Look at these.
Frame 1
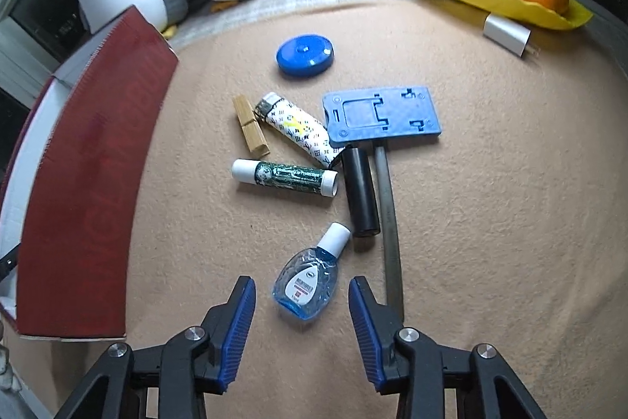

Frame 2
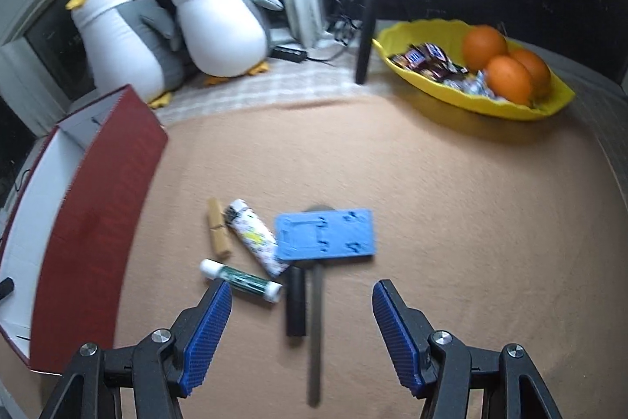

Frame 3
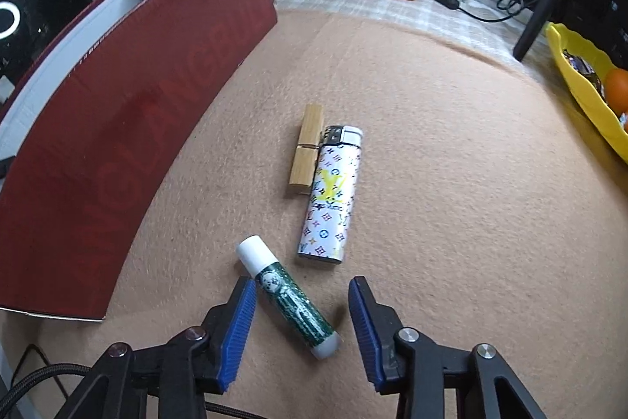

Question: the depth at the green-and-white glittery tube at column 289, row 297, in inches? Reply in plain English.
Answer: I'd say 4.7 inches.

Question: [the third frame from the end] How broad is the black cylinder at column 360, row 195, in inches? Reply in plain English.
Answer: I'd estimate 0.6 inches.

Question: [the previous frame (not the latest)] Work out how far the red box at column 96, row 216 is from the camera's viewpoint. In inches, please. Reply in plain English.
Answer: It's roughly 7.9 inches from the lens.

